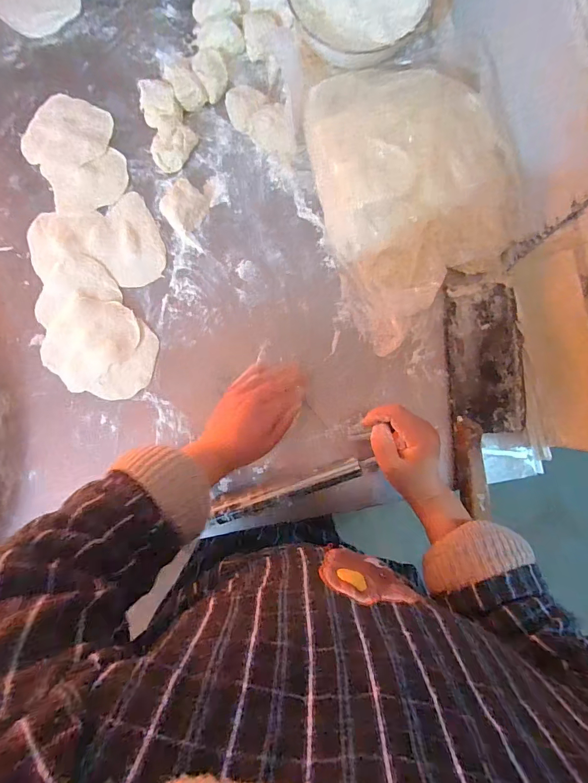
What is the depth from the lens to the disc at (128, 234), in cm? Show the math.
Opposite edges: (133, 191), (133, 288)
True span parallel to the image plane ≈ 12.6 cm
Span in the image = 288 - 191 = 97 px
Focal length ≈ 390 px
Distance = focal length · true span / span in the image = 390 · 12.6 / 97 = 50.7 cm
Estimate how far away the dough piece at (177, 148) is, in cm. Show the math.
Opposite edges: (186, 125), (160, 170)
True span parallel to the image plane ≈ 6.8 cm
Span in the image = √((186 - 160)² + (170 - 125)²) = 52 px
Distance = focal length · true span / span in the image = 390 · 6.8 / 52 = 51.0 cm
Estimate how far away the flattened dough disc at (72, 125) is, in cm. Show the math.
Opposite edges: (23, 134), (112, 134)
True span parallel to the image plane ≈ 11.8 cm
Span in the image = 112 - 23 = 89 px
Distance = focal length · true span / span in the image = 390 · 11.8 / 89 = 51.7 cm
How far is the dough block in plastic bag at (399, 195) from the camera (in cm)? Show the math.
Opposite edges: (384, 70), (384, 356)
True span parallel to the image plane ≈ 34.3 cm
Span in the image = 356 - 70 = 286 px
Distance = focal length · true span / span in the image = 390 · 34.3 / 286 = 46.8 cm
